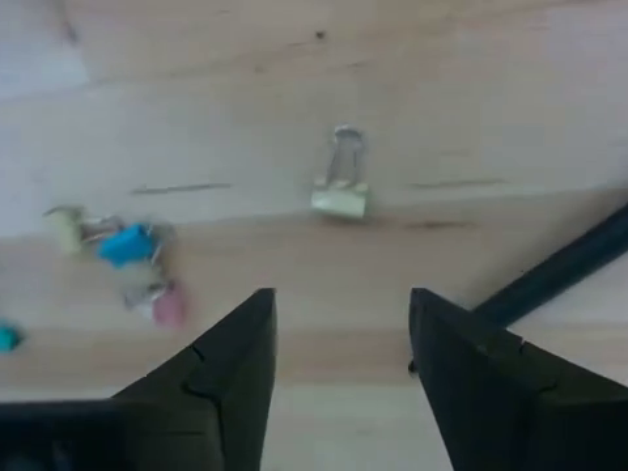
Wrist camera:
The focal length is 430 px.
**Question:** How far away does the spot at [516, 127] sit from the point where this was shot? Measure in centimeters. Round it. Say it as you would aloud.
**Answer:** Eleven centimetres

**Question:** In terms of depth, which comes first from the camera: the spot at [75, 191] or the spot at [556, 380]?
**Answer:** The spot at [556, 380]

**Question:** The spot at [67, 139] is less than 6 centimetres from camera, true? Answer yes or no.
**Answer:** No

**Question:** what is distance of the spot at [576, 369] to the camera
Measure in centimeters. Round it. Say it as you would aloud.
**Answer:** Seven centimetres

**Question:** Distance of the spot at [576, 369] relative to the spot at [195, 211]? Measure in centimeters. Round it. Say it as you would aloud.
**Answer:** Eleven centimetres

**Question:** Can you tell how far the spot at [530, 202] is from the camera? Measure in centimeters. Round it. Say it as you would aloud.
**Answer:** Twelve centimetres

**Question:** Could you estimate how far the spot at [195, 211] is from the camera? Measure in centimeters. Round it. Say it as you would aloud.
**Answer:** Fourteen centimetres

